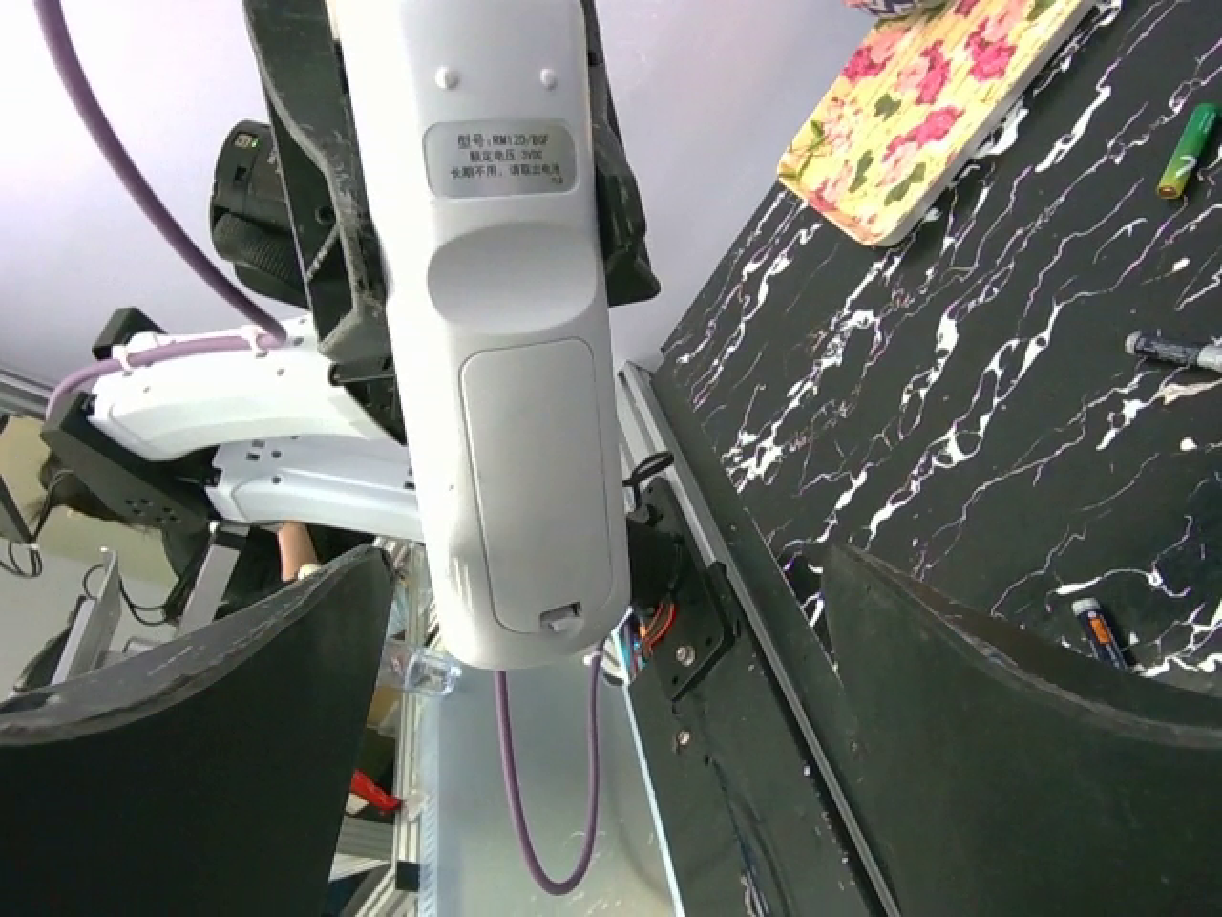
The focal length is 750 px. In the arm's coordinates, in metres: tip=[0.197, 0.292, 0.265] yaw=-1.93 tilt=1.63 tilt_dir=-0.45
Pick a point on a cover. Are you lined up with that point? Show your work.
Cover: pixel (526, 478)
Spot straight below the gripper: right of the image
Error right in the image ≈ 0.000 m
Error up in the image ≈ 0.013 m
Image right, in the arm's axes = (cos(yaw), sin(yaw)) = (cos(-1.93), sin(-1.93)) = (-0.352, -0.936)
Image up, in the arm's axes = (-sin(yaw), cos(yaw)) = (0.936, -0.352)
Move = error right * image right + error up * image up = 0.000 * (-0.352, -0.936) + 0.013 * (0.936, -0.352) = (0.012, -0.005) m
New position = tip + move = (0.197, 0.292) + (0.012, -0.005) = (0.209, 0.287) m
Length of the move = sqrt(0.012^2 + (-0.005)^2) = 0.013 m
Lined up (within 0.02 m)? 0.013 < 0.02, so yes
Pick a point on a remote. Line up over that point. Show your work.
Remote: pixel (501, 383)
Spot straight below the gripper: right of the image
Error right in the image ≈ 0.013 m, after correcting for the viewing angle (in raw pixels, the point is left of the landing spot)
Error up in the image ≈ 0.020 m
Image right, in the arm's axes = (cos(yaw), sin(yaw)) = (cos(-1.93), sin(-1.93)) = (-0.352, -0.936)
Image up, in the arm's axes = (-sin(yaw), cos(yaw)) = (0.936, -0.352)
Move = error right * image right + error up * image up = 0.013 * (-0.352, -0.936) + 0.020 * (0.936, -0.352) = (0.014, -0.019) m
New position = tip + move = (0.197, 0.292) + (0.014, -0.019) = (0.211, 0.273) m
Length of the move = sqrt(0.014^2 + (-0.019)^2) = 0.024 m
Already lined up (within 0.02 m)? 0.024 >= 0.02, so no
